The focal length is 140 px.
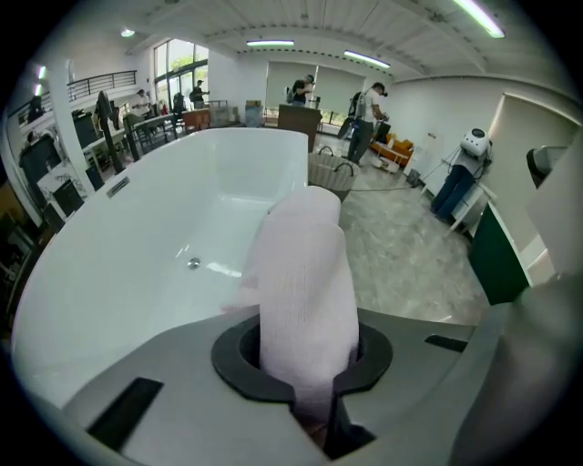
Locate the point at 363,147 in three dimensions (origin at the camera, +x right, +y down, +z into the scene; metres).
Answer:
(1.171, -1.489, 2.052)

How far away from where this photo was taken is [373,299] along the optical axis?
2.240 feet

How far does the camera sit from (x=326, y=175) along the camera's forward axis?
0.821m

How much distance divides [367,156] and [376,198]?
2521 mm

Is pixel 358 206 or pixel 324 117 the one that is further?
pixel 324 117

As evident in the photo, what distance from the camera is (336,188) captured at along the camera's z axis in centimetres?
87.9

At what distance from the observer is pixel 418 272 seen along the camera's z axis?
83.9cm

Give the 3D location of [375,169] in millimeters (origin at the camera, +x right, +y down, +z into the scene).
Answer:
(1559, -1253, 2378)

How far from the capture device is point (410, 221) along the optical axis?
1.299 m

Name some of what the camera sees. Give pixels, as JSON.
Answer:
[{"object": "cloth", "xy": [305, 272]}]

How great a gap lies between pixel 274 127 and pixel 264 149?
16.005 feet

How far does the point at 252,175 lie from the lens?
0.875 metres

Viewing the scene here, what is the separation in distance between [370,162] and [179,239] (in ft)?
11.507

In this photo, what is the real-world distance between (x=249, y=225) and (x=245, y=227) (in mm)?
25

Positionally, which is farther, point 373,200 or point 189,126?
point 189,126

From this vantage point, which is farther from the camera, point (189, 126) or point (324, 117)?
point (324, 117)

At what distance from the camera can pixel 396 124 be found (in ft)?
10.345

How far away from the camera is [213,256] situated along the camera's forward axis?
2.082 feet
